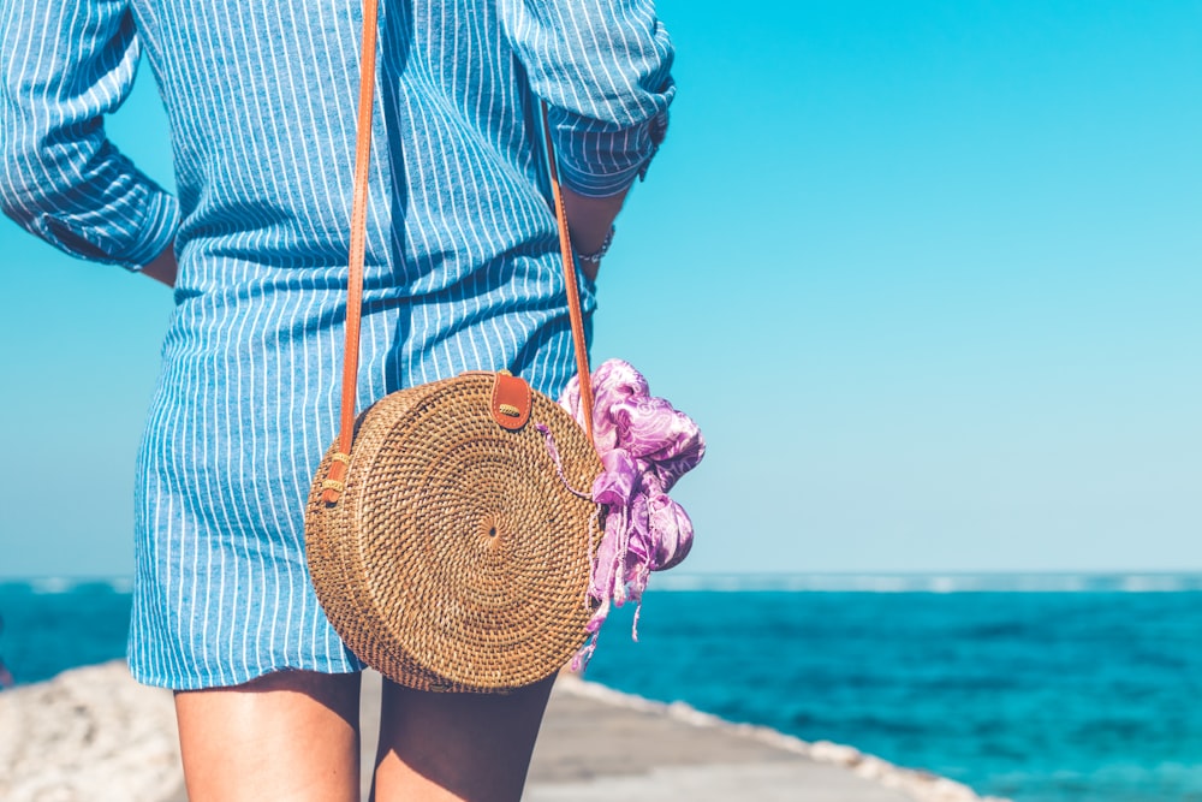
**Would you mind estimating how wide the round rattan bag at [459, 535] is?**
Around 0.6 ft across.

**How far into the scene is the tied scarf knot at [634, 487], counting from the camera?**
It's roughly 4.1 ft from the lens.

